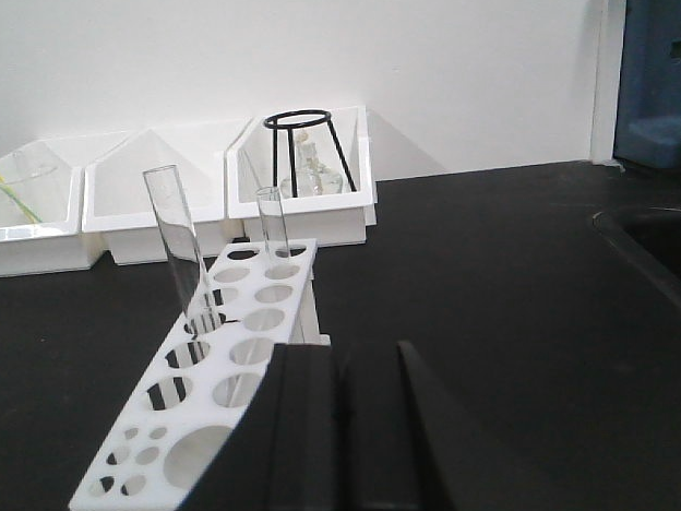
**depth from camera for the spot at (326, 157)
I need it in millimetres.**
661 millimetres

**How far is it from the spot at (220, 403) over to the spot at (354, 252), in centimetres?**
34.8 centimetres

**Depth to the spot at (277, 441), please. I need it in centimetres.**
8.1 centimetres

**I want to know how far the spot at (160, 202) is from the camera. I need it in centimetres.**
27.5 centimetres

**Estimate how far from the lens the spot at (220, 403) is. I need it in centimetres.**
24.2 centimetres

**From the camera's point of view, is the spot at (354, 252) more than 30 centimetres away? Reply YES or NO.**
YES

